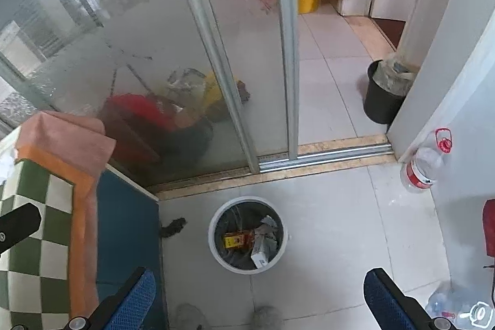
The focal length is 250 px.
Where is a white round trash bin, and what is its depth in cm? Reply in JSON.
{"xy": [216, 247], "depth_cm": 79.7}
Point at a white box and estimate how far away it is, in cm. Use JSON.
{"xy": [259, 255], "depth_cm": 72.8}
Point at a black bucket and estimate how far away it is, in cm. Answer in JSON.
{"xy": [384, 96], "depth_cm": 95.2}
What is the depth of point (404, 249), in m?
0.956
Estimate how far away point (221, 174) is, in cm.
113.2
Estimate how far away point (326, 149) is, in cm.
113.8
